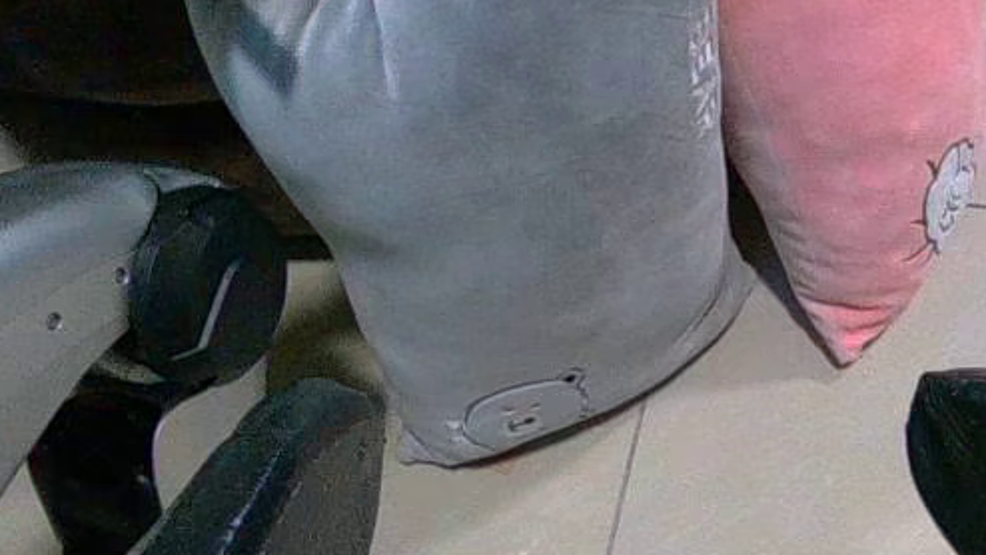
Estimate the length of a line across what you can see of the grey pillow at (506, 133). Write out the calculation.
Actual size ≈ 20.9 cm
Endpoints: (318, 229), (715, 28)
Size in pixels = √((715 - 318)² + (229 - 28)²) = 445 px
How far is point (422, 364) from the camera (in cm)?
46.0
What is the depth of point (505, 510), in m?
0.505
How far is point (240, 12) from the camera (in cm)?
32.2
